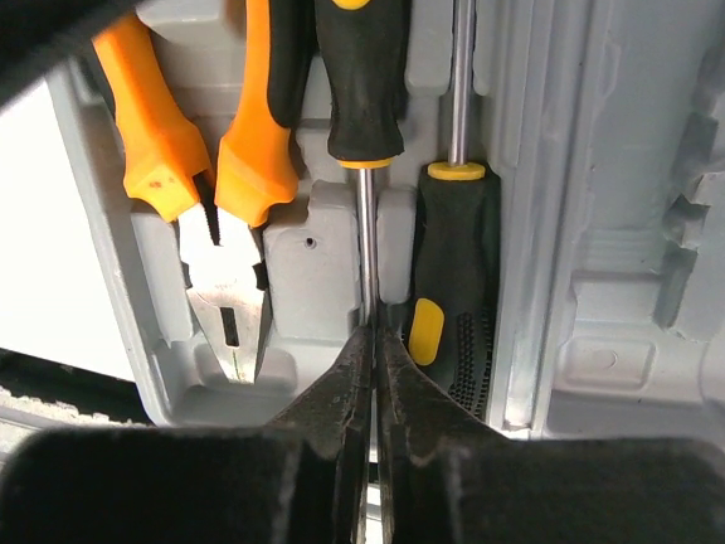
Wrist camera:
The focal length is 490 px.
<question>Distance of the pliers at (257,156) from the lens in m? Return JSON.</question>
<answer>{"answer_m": 0.125}</answer>
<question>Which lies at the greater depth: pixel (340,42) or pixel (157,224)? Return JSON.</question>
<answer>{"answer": "pixel (157,224)"}</answer>
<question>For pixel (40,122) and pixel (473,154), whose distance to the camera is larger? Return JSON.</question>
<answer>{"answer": "pixel (40,122)"}</answer>
